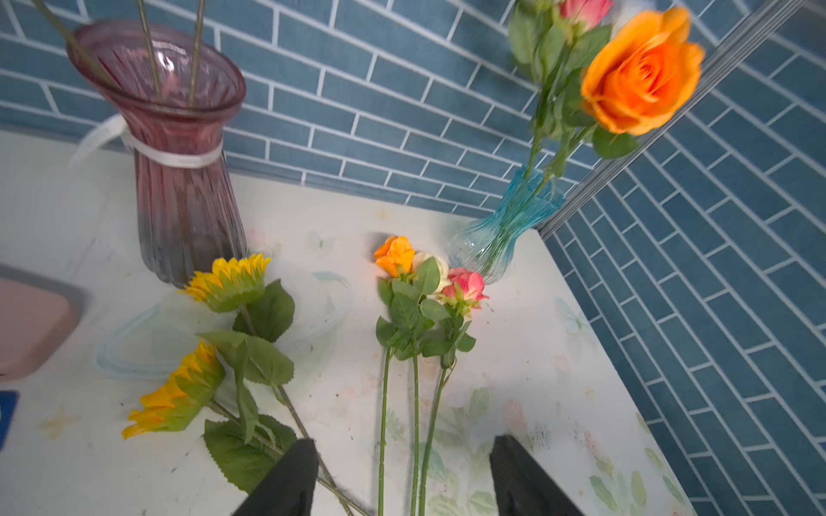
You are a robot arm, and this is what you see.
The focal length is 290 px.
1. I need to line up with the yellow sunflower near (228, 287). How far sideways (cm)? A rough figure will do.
left 19
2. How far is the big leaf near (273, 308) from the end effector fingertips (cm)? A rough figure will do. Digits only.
29
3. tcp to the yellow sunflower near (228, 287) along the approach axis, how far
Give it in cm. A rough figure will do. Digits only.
21
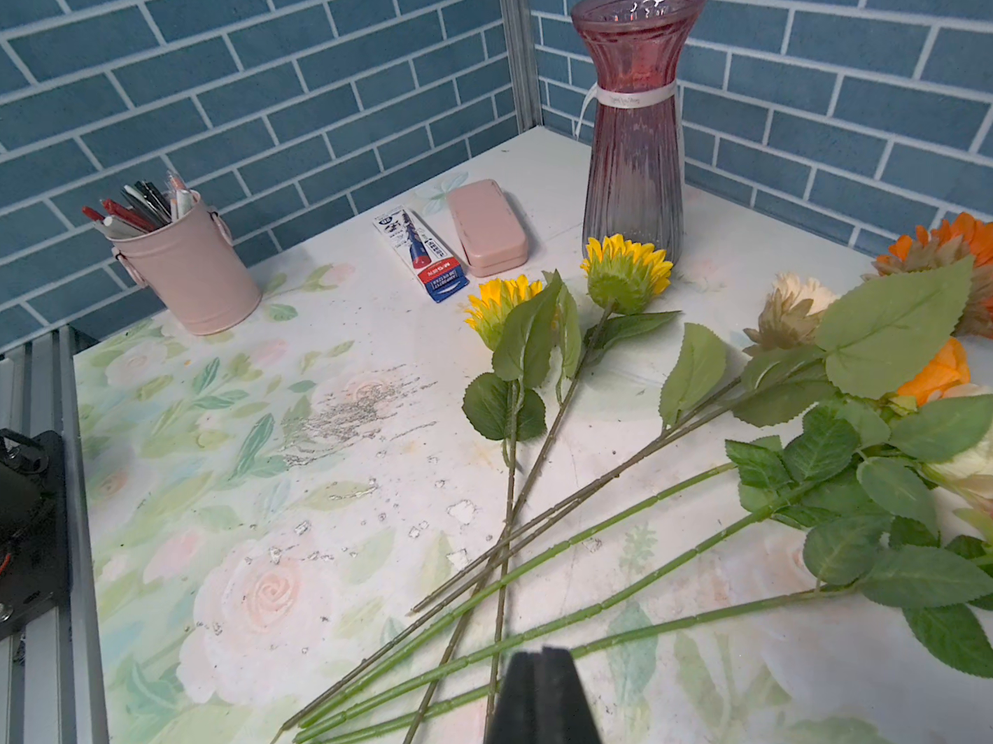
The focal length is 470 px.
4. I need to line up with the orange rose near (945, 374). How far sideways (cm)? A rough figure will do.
right 28
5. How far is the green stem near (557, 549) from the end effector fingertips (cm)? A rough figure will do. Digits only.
23
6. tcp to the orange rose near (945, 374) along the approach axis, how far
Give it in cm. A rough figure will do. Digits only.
23
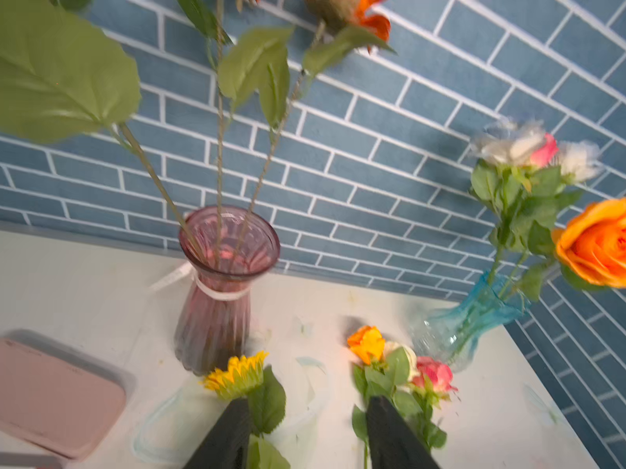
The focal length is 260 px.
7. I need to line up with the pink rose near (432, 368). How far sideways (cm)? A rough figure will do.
right 22
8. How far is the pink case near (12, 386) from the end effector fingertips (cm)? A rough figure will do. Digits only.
38
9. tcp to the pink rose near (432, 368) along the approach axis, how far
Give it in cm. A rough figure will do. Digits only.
26
